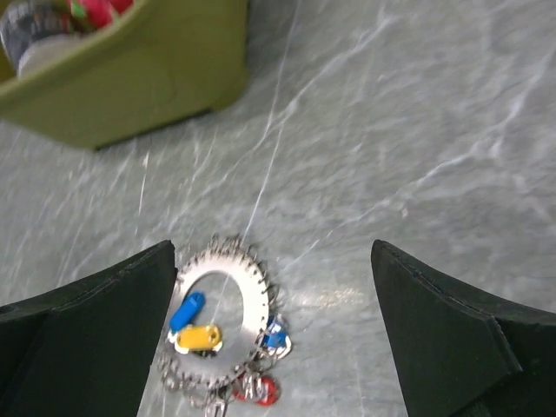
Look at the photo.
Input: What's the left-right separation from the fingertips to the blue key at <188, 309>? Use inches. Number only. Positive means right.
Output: -3.8
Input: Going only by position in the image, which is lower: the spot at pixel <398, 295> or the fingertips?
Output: the spot at pixel <398, 295>
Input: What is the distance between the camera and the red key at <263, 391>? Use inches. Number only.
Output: 11.8
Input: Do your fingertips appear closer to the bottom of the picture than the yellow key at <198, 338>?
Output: no
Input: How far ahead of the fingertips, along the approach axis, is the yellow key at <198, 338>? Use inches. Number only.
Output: 1.4
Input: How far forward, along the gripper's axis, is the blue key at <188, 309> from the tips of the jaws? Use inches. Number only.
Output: 2.6
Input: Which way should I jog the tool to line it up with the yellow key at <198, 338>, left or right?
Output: left
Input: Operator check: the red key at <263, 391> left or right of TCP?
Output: left
